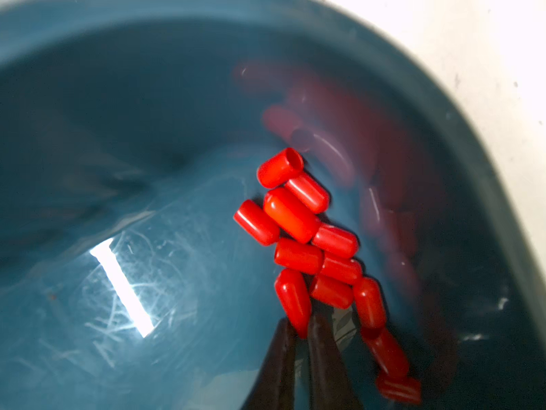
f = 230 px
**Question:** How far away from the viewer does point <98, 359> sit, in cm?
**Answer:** 9.9 centimetres

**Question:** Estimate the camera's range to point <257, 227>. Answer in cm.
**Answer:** 9.4 centimetres

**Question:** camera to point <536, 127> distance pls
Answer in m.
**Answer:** 0.106 metres

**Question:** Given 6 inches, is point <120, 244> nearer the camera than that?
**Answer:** Yes

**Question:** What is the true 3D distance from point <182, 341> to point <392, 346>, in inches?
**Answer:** 3.6 inches

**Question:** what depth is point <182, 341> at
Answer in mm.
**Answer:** 102 millimetres

